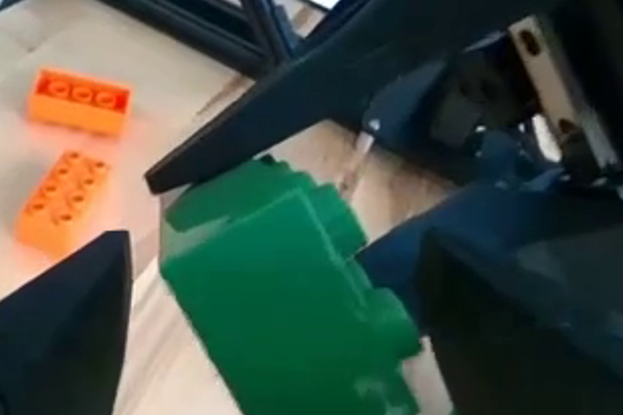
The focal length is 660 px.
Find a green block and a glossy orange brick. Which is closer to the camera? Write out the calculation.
Green block: pixel (310, 337), depth: about 10.6 cm
Glossy orange brick: pixel (79, 102), depth: about 43.7 cm
Depths: 10.6 < 43.7
Answer: green block
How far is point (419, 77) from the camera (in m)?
0.560
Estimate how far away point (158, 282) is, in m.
0.369
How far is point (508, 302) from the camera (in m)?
0.077
